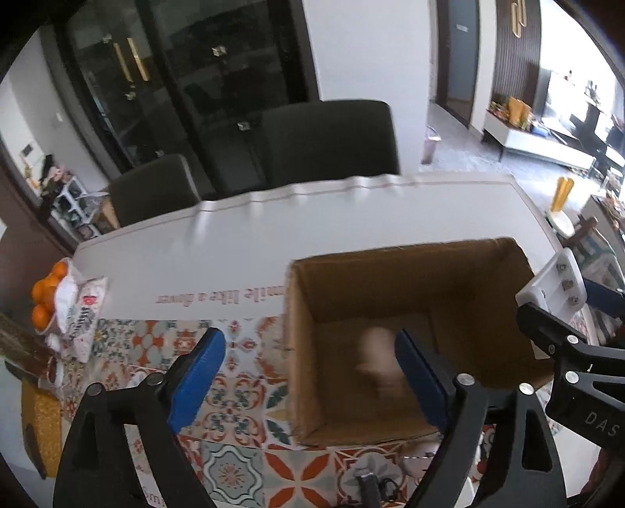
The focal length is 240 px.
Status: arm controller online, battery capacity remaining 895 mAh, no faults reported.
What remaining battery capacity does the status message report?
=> 895 mAh
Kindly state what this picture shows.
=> The picture shows black robotic gripper parts over a table holding a cardboard container in a home-like interior.
How far into the scene is the patterned cloth @ column 234, row 390, counting from the camera? Give it in inches.
=> 11.5
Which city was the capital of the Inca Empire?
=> The capital of the Inca Empire was Cusco.
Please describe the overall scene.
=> Black robotic gripper parts with blue pads reach over a table with a white surface and a patterned, tile-like covering. A cardboard container stands on the table, with oranges and a packaged item off to the left. Dark chairs, a dark glass-fronted cabinet and an adjoining room are visible behind it.
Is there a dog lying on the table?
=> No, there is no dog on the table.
